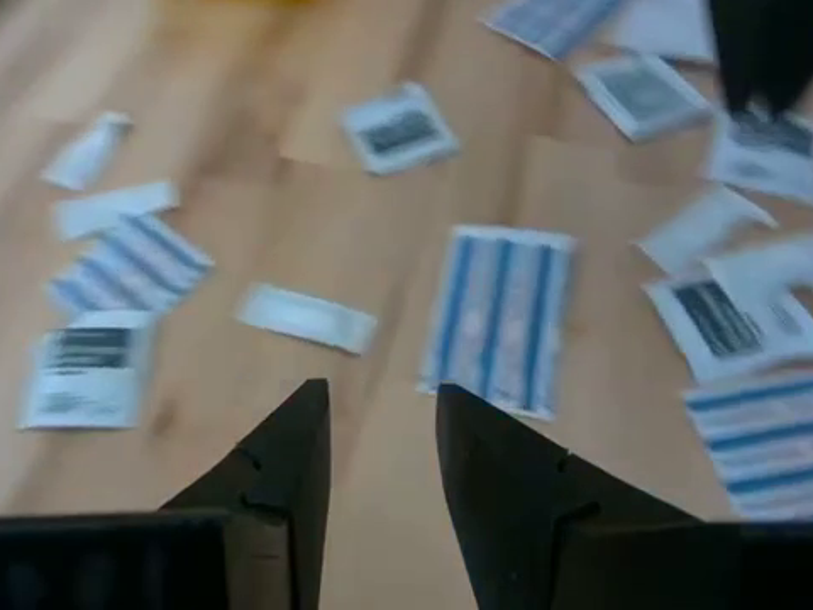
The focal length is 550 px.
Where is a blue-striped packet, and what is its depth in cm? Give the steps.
Pixel: (497, 312)
Opposite edges: (434, 309), (561, 328)
Span in pixels = sqrt((561 - 434)**2 + (328 - 309)**2) = 128 px
Real span ~ 5.6 cm
Distance = focal length * real span / span in pixels = 550 * 5.6 / 128 = 24.1 cm
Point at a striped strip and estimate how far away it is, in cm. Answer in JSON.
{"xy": [795, 388], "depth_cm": 21.5}
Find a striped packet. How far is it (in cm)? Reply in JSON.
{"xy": [143, 268], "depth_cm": 27.4}
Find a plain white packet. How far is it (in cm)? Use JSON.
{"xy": [718, 212], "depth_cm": 25.8}
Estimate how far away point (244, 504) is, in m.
0.06
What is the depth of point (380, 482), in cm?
21.5
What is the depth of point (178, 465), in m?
0.23
